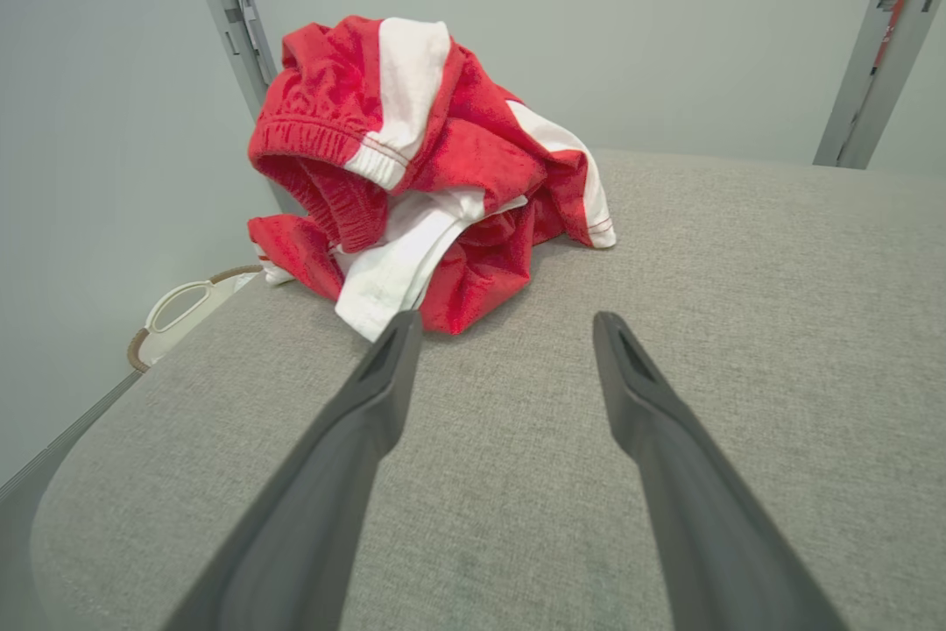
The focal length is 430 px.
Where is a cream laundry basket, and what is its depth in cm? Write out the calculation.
Location: (158, 336)
Edges: (128, 357), (226, 271)
Apparent size = sqrt((226 - 128)^2 + (357 - 271)^2) = 130 px
Actual size ≈ 20.0 cm
Depth = focal length * actual size / apparent size = 430 * 20.0 / 130 = 66.2 cm
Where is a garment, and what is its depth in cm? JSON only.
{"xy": [435, 176], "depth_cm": 20.8}
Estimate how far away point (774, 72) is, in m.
0.575
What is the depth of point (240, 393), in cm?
22.8
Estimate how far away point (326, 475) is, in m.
0.065
